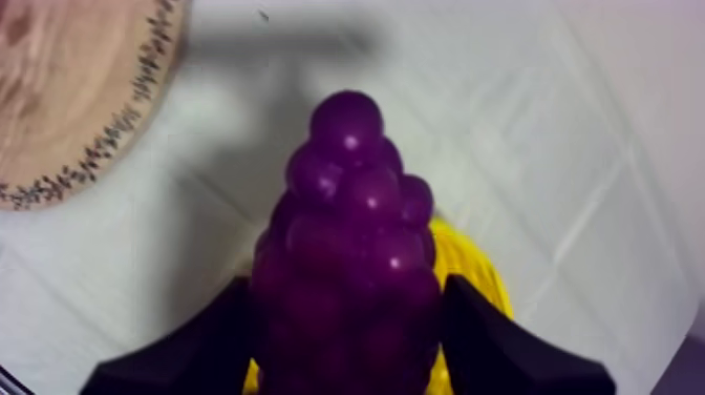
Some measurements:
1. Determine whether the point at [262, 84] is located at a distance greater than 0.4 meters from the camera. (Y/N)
N
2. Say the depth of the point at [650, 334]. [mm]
About 525 millimeters from the camera.
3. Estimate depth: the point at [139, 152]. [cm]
28.9 centimeters from the camera.
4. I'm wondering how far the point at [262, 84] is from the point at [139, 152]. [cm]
About 11.5 centimeters, straight-line.
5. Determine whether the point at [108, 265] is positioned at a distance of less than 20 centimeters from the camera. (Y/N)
N
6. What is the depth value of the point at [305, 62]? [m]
0.317 meters.
